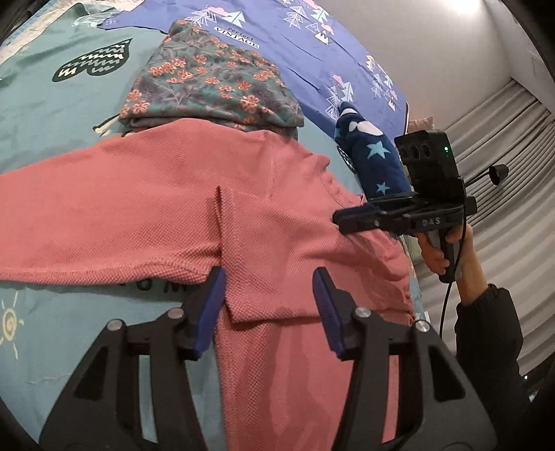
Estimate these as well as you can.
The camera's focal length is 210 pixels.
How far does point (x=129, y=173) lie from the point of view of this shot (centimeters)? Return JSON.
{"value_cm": 13.6}
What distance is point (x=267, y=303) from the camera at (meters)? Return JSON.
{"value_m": 0.123}
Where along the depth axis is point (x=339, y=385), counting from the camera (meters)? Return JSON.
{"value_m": 0.121}
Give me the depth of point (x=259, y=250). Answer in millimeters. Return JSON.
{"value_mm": 140}
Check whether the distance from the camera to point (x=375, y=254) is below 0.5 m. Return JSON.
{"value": true}
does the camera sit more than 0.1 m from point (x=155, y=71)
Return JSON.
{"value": true}
